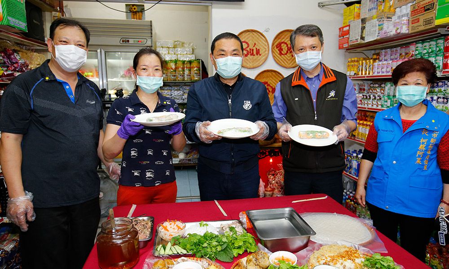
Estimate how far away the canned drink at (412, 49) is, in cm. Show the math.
Edge pixels: (412, 43), (411, 58)
True size ≈ 17.1 cm
Apparent size = √((412 - 411)² + (58 - 43)²) = 15 px
Focal length ≈ 290 px
Depth = focal length × true size / apparent size = 290 × 17.1 / 15 = 330.6 cm
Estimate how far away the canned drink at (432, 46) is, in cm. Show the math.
Edge pixels: (432, 39), (431, 54)
True size ≈ 15.9 cm
Apparent size = √((432 - 431)² + (54 - 39)²) = 15 px
Depth = focal length × true size / apparent size = 290 × 15.9 / 15 = 307.4 cm
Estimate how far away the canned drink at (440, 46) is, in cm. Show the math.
Edge pixels: (440, 37), (439, 53)
True size ≈ 16.4 cm
Apparent size = √((440 - 439)² + (53 - 37)²) = 16 px
Depth = focal length × true size / apparent size = 290 × 16.4 / 16 = 297.2 cm
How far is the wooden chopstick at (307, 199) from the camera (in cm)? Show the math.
Edge pixels: (291, 202), (327, 197)
True size ≈ 26.2 cm
Apparent size = √((327 - 291)² + (202 - 197)²) = 36 px
Depth = focal length × true size / apparent size = 290 × 26.2 / 36 = 211.1 cm
